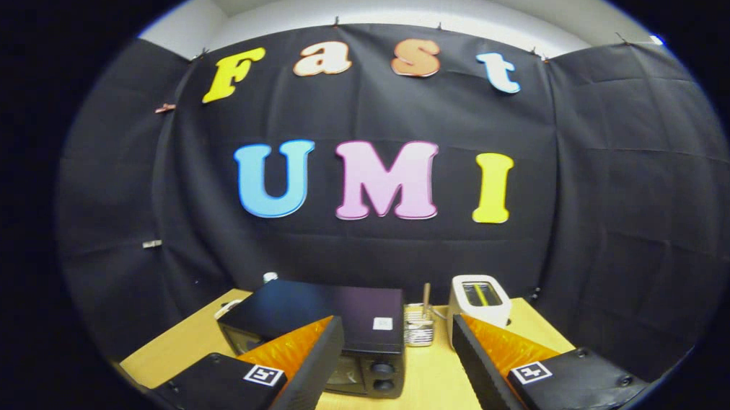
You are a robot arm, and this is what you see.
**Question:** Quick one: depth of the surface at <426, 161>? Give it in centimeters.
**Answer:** About 84.4 cm.

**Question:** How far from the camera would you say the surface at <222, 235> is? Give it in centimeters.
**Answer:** About 87.7 cm.

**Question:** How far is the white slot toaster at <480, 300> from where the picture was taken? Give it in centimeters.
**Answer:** About 44.9 cm.

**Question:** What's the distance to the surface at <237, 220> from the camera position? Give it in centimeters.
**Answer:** About 91.2 cm.

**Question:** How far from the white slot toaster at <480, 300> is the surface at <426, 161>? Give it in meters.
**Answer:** About 0.591 m.

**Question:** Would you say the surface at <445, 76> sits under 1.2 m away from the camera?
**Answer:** Yes.

